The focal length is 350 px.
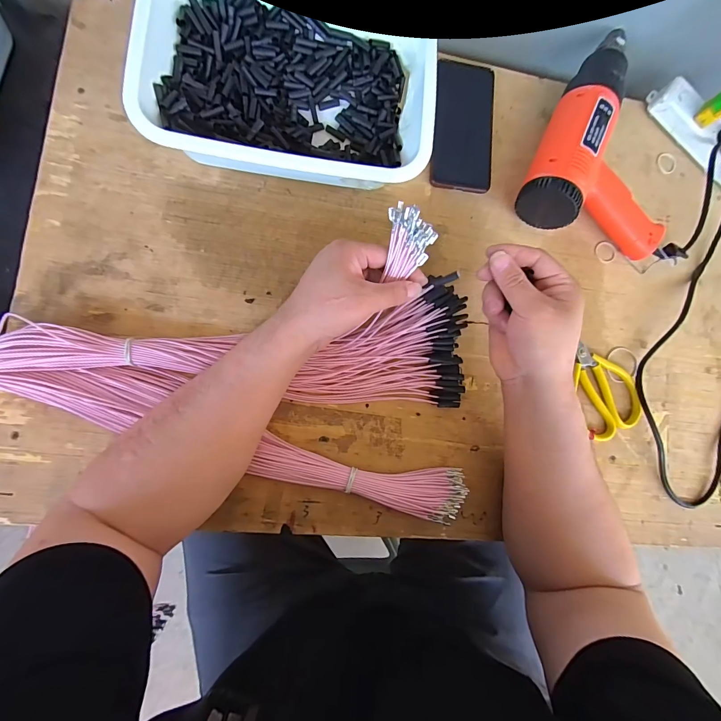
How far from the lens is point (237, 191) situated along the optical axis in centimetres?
40.1

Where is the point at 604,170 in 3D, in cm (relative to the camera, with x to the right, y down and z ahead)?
(28.4, -22.1, 41.1)

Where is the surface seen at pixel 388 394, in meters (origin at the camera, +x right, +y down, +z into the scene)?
(0.032, 0.039, 0.404)

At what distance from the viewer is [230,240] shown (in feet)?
1.289

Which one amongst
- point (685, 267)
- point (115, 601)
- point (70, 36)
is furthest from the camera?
point (685, 267)

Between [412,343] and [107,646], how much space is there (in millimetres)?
352

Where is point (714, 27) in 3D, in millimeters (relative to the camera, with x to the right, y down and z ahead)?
(450, -422, 449)

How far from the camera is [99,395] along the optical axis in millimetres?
345

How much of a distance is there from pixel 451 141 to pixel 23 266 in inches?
19.39

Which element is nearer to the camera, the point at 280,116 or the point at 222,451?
the point at 222,451

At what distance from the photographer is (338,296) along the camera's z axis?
30.0 centimetres

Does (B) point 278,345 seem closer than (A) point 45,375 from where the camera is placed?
Yes

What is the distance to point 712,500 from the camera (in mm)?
458

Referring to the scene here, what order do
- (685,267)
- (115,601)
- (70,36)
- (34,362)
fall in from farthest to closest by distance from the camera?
1. (685,267)
2. (70,36)
3. (34,362)
4. (115,601)

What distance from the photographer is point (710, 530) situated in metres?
0.455

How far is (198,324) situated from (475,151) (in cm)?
39.2

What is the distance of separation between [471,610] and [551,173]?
527 millimetres

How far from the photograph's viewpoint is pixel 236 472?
0.324 meters

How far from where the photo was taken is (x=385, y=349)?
0.397 metres

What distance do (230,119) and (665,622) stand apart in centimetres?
187.2

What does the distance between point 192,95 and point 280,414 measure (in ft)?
1.118

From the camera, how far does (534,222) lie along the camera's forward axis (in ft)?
1.423

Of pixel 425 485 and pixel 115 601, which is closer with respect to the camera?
pixel 115 601
